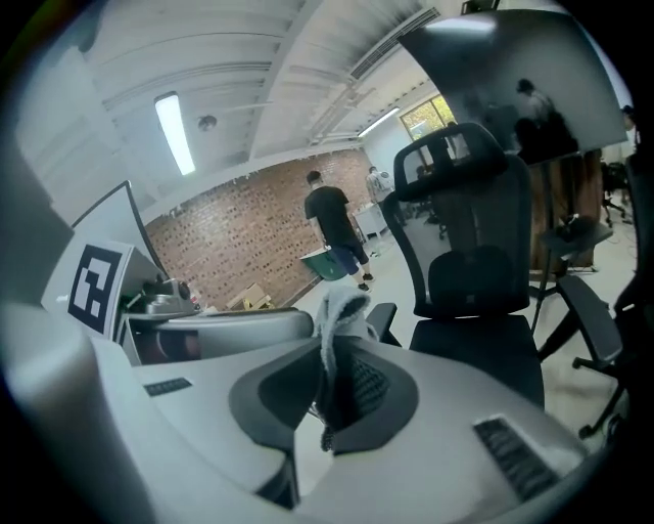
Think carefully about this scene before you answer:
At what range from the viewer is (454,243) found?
1.295 ft

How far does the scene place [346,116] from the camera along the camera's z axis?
7.642 ft

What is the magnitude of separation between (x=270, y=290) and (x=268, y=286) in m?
0.081

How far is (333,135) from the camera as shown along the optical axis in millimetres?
2879

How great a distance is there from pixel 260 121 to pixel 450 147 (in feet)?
7.876

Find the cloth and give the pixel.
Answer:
(341, 306)

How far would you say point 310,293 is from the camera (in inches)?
109.25

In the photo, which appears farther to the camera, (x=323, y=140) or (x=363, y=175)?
(x=363, y=175)

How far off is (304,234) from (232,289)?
1.587 metres

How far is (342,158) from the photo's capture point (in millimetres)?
3529

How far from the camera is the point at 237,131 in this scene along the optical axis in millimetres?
1761

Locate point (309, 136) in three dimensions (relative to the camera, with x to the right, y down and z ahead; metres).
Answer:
(-0.372, -2.509, 2.664)

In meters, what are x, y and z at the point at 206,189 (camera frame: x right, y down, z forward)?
(-1.959, -1.127, 2.010)

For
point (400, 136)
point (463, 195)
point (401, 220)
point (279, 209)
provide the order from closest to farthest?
point (463, 195)
point (401, 220)
point (279, 209)
point (400, 136)

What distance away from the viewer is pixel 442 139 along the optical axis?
0.282 metres

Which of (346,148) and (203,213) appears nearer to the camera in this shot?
(203,213)

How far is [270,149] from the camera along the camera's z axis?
2.502 meters

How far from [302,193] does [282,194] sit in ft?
1.388
